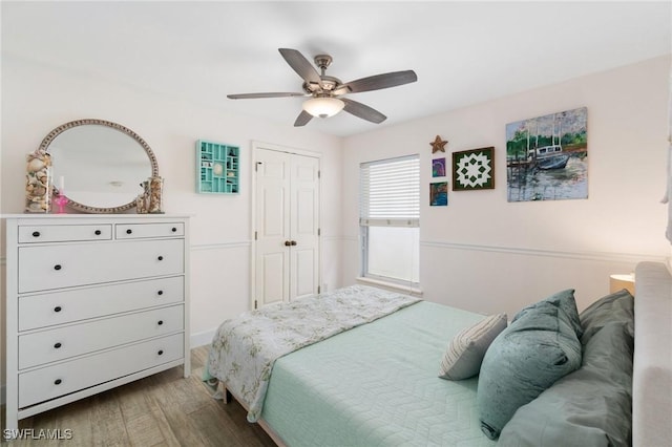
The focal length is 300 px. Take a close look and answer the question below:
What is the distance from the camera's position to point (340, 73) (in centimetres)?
241

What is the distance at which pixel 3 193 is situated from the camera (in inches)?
85.9

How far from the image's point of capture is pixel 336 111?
2.21 meters

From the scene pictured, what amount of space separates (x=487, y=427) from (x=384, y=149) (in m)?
3.35

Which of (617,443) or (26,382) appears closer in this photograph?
(617,443)

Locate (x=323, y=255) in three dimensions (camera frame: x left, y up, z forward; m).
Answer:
(0.17, -0.46, 4.28)

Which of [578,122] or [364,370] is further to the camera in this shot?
[578,122]

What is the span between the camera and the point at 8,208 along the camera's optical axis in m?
2.20

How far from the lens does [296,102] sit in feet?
10.0

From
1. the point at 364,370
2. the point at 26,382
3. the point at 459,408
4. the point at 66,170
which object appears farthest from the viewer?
the point at 66,170

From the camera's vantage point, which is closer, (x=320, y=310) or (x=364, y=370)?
(x=364, y=370)

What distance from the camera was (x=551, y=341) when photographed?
3.34 feet

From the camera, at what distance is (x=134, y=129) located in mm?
2717

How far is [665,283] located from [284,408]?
1.74 metres

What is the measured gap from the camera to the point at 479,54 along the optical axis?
2.15 m

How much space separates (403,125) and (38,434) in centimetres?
414

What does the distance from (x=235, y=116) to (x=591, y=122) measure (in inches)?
133

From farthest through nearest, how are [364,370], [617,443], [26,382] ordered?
[26,382] → [364,370] → [617,443]

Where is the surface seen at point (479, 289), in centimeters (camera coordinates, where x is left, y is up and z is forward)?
(-148, -68, 309)

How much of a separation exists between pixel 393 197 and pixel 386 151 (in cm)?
61

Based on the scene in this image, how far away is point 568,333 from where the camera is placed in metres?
1.13

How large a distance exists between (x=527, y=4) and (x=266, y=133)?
2.74m

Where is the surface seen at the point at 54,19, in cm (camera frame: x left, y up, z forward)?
(170, 123, 180)
